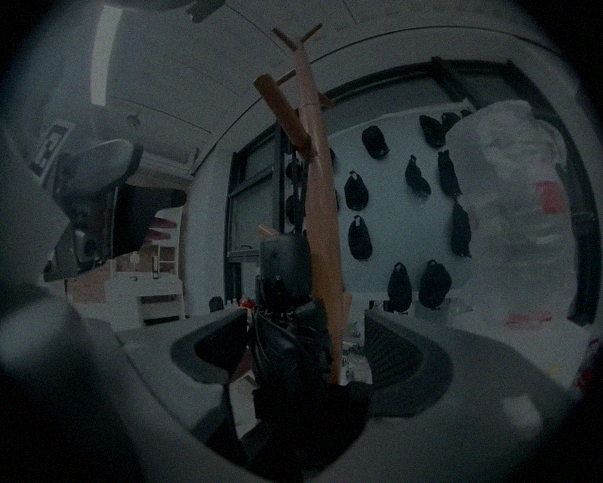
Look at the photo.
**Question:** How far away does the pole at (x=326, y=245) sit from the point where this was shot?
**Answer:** 0.4 ft

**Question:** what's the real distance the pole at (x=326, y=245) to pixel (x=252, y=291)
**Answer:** 5.8 ft

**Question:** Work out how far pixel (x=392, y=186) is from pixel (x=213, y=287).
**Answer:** 6.5 ft

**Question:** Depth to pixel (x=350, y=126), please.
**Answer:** 3.2 ft

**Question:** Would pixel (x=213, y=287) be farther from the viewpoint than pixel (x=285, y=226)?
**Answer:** Yes

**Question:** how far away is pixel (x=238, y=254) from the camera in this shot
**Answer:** 4.8 ft

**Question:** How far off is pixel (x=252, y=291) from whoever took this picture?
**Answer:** 5.5 ft

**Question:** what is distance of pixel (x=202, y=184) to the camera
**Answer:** 5.8 ft

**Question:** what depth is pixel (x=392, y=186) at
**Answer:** 2.5 ft

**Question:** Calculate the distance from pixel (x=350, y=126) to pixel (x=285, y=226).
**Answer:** 3.4 ft

